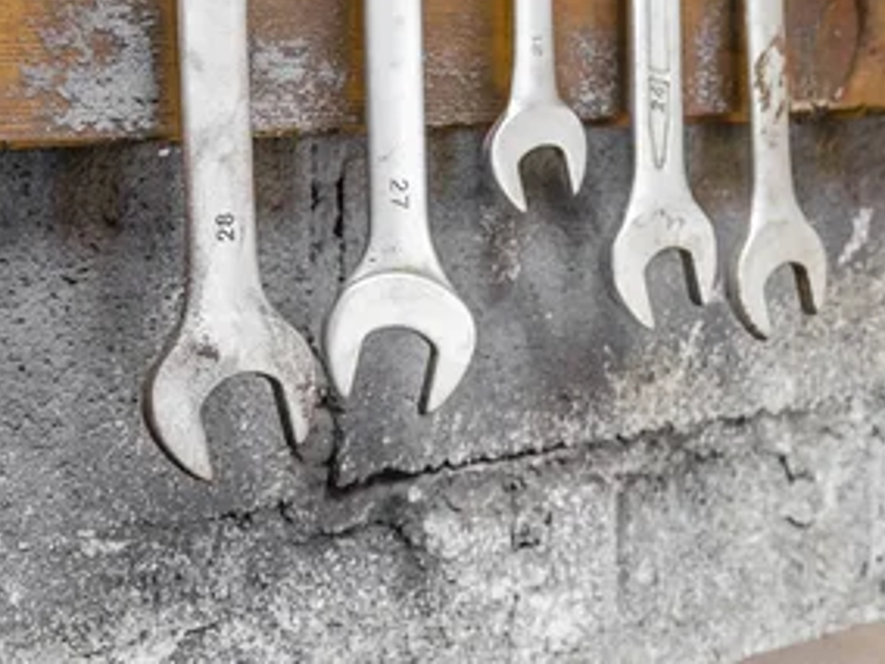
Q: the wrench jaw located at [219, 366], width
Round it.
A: about 6 centimetres
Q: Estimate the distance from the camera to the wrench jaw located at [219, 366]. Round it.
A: about 89 centimetres
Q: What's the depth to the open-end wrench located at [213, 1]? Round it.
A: about 89 centimetres
